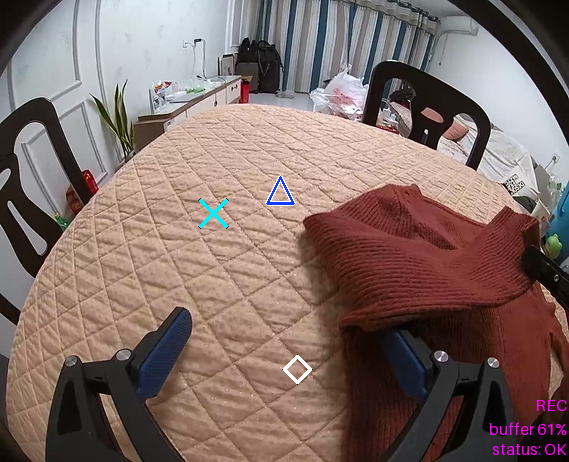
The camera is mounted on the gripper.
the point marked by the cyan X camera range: 17.5 cm
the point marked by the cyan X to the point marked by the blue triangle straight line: 6.6 cm
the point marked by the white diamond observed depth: 10.8 cm
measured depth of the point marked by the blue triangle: 20.2 cm
